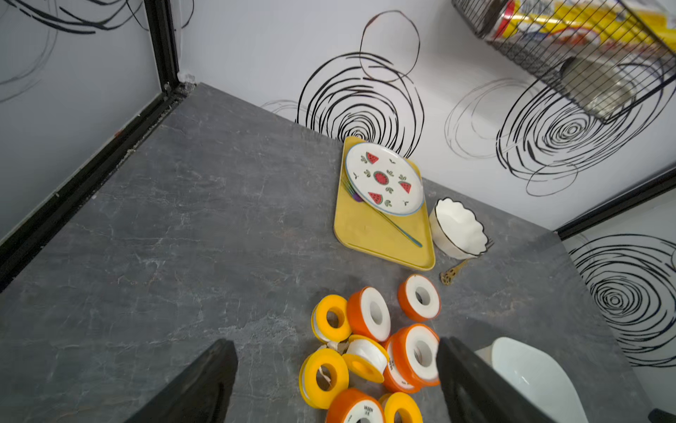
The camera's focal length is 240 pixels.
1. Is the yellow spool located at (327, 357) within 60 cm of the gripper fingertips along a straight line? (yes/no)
yes
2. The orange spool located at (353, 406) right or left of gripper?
right
